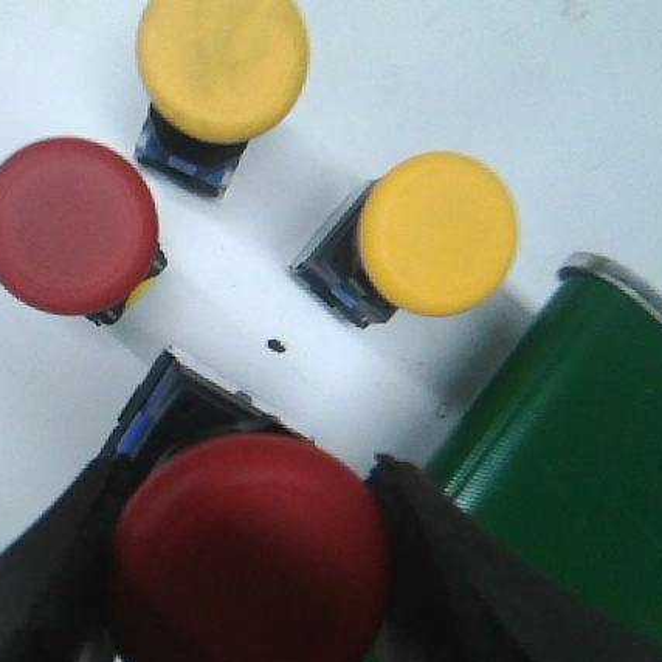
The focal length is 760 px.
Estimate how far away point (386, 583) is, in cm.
10.8
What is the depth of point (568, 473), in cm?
19.0
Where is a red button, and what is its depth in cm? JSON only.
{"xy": [67, 210], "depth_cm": 16.5}
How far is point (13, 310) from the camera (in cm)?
23.7
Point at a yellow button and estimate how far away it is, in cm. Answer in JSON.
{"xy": [222, 62], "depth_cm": 16.9}
